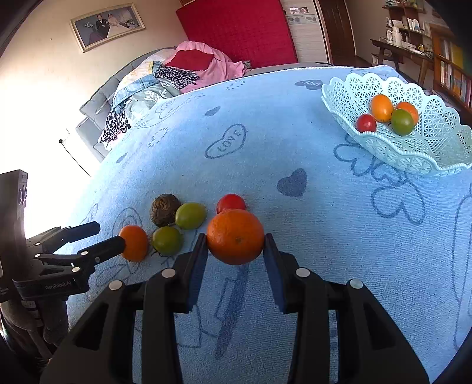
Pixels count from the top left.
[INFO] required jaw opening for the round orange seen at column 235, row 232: 3.7 cm.
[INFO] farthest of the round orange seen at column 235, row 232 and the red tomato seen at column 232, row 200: The red tomato.
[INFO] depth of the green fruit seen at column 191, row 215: 17.0 cm.
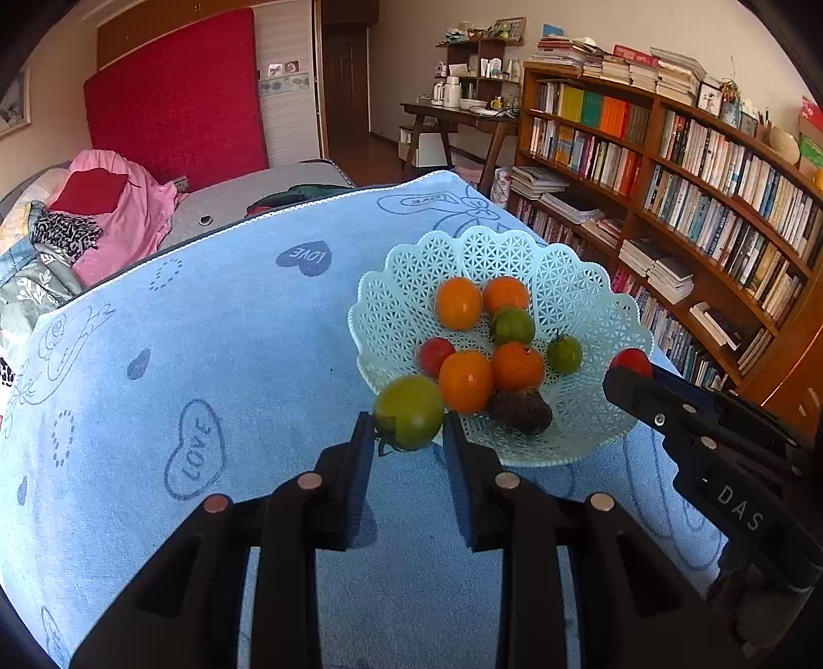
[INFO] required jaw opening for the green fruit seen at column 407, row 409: 2.7 cm.
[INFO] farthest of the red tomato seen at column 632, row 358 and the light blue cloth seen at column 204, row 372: The light blue cloth.
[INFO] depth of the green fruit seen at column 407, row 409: 11.3 cm.
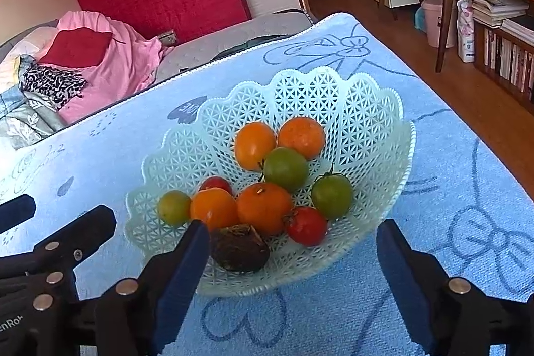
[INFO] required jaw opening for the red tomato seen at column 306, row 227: 2.6 cm.
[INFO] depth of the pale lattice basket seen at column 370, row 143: 23.2 cm.
